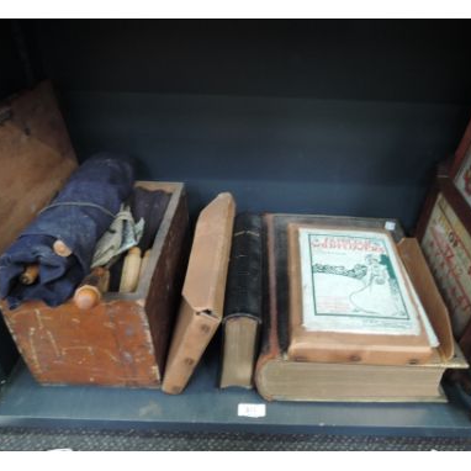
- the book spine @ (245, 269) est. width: 4.7 centimeters
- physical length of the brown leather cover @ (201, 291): 26.7 centimeters
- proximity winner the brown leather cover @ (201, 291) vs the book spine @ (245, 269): the brown leather cover
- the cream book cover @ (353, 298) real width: 20.1 centimeters
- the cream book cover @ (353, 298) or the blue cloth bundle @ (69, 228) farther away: the cream book cover
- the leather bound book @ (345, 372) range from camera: 58.9 centimeters
